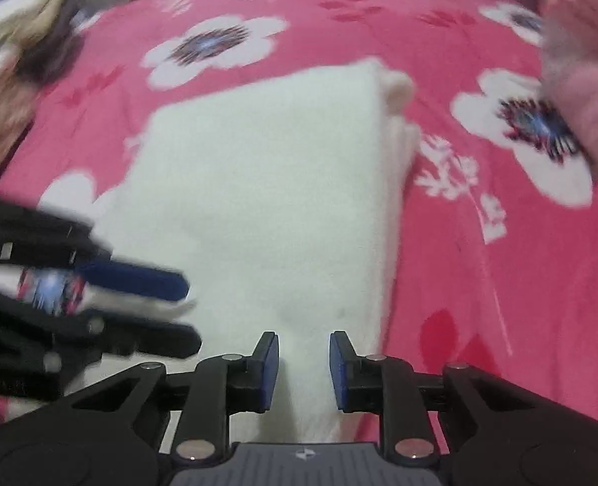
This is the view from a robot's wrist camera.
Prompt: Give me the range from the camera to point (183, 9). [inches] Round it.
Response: 26 in

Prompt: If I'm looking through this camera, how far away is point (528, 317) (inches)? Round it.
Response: 9 in

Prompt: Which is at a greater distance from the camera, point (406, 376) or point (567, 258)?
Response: point (567, 258)

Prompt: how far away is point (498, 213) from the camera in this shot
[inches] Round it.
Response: 11 in

